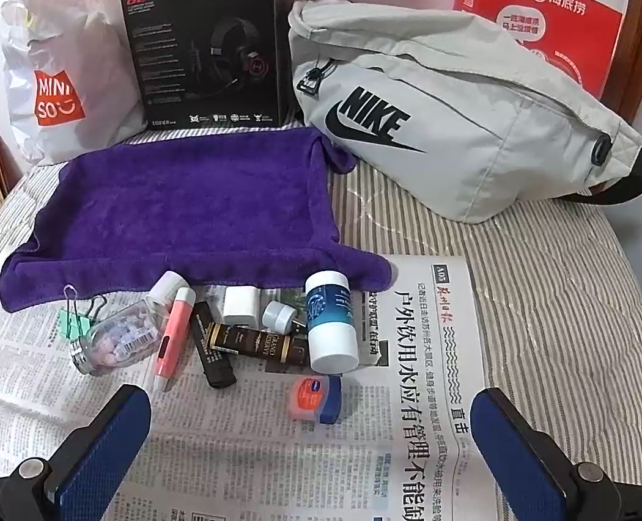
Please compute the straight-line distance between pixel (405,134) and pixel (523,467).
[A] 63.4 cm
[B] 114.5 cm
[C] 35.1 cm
[C] 35.1 cm

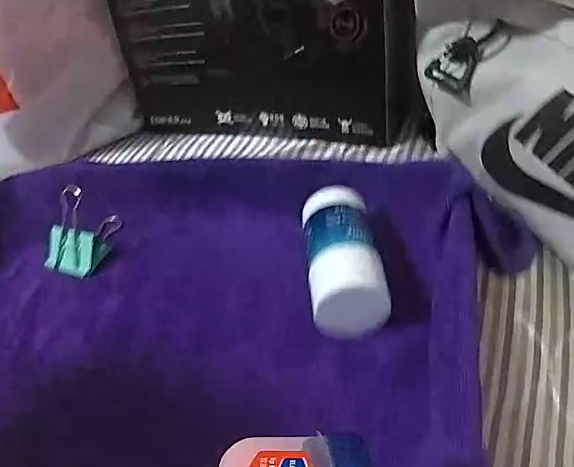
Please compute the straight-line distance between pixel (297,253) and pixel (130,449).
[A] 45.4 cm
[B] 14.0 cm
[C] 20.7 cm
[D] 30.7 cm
[B] 14.0 cm

